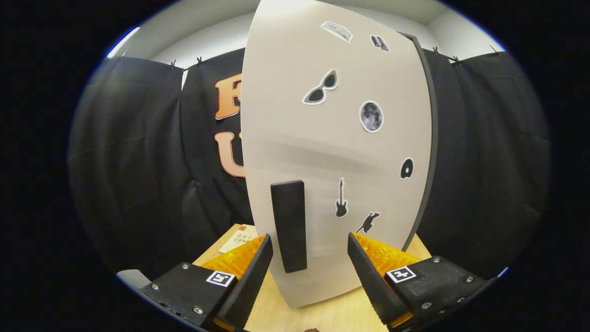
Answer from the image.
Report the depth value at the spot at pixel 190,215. 869 millimetres
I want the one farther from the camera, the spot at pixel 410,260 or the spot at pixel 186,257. The spot at pixel 186,257
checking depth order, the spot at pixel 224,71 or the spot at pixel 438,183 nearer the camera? The spot at pixel 438,183
